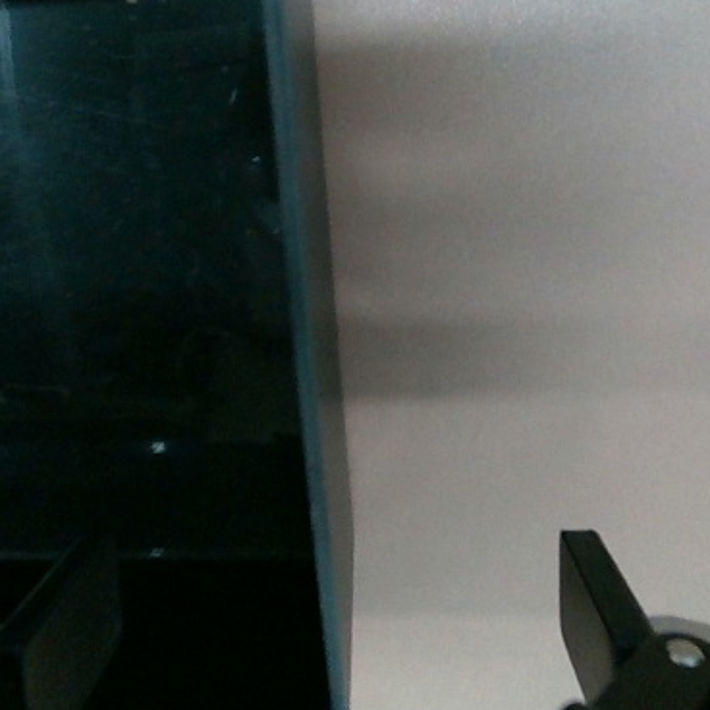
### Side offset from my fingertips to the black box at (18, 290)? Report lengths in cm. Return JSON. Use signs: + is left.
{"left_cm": 12.3}

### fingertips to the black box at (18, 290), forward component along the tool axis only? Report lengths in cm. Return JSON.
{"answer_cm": 11.2}

